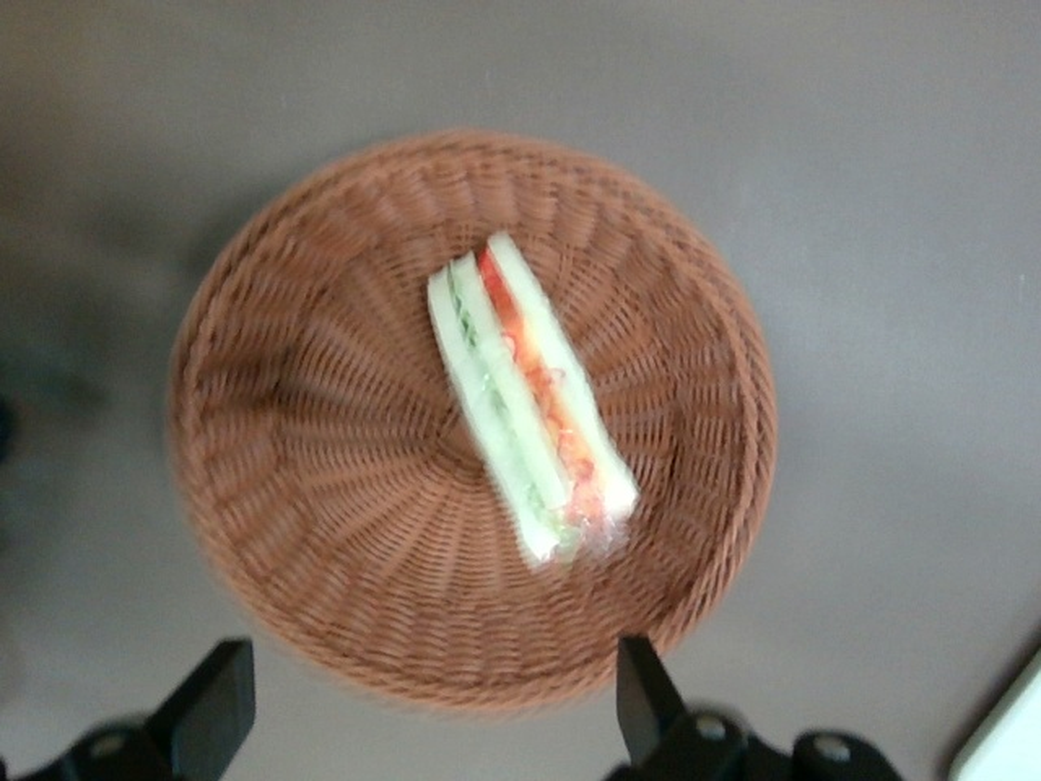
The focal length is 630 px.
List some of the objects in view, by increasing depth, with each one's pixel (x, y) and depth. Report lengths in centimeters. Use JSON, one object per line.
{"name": "wrapped sandwich", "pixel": [529, 404], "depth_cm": 25.2}
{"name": "brown wicker basket", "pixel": [327, 469], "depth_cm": 34.2}

